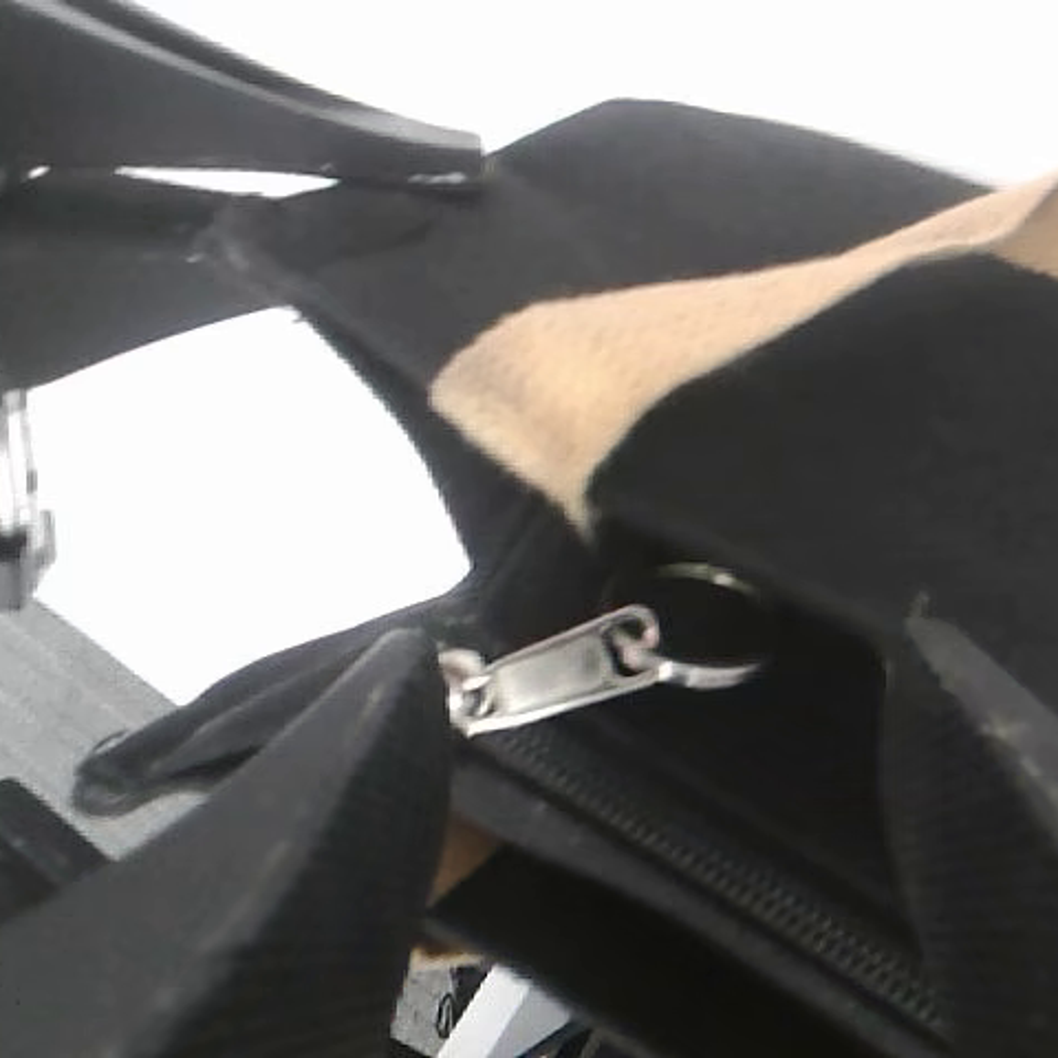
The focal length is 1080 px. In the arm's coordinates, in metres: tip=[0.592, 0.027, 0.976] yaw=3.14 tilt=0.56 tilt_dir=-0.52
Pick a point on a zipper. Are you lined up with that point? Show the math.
Zipper: pixel (719, 851)
Where the gripper would land: (740, 663)
Offset right in the picture ~ 0.002 m
Offset up in the picture ~ -0.021 m
Picture right, in the arm's axes = (cos(yaw), sin(yaw)) = (cos(3.14), sin(3.14)) = (-1.000, 0.002)
Picture up, in the arm's axes = (-sin(yaw), cos(yaw)) = (-0.002, -1.000)
Move = offset right * picture right + offset up * picture up = 0.002 * (-1.000, 0.002) + (-0.021) * (-0.002, -1.000) = (-0.002, 0.021) m
Target = tip + move = (0.592, 0.027) + (-0.002, 0.021) = (0.590, 0.048) m
Distance to move = sqrt((-0.002)**2 + 0.021**2) = 0.021 m
Lined up (within 0.02 m)? 0.021 >= 0.02, so no
